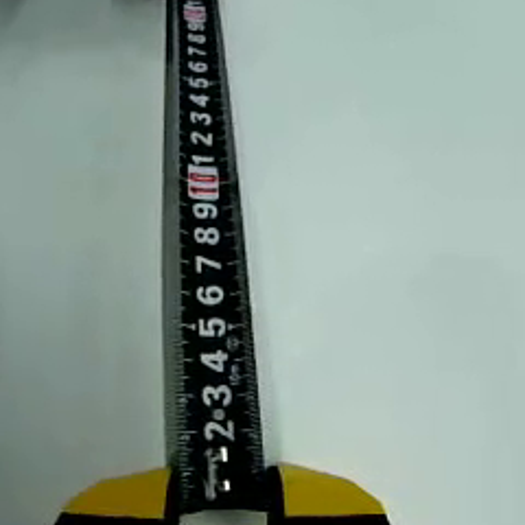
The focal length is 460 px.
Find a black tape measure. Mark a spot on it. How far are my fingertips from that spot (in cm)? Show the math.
Where the fingertips would meet: at (238, 450), depth ≈ 12.5 cm
Black tape measure: at (215, 425), depth ≈ 11.1 cm
Forward = object depth − fingertip depth = 11.1 − 12.5 = -1.4 cm
Right of the fingertips ≈ -0.6 cm
Down from the fingertips ≈ -1.4 cm
Total distance = √(forward² + right² + down²) = √((-1.4)² + (-0.6)² + (-1.4)²) = 2.1 cm
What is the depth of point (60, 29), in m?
0.21
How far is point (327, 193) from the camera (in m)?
0.17
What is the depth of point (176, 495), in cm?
9.3
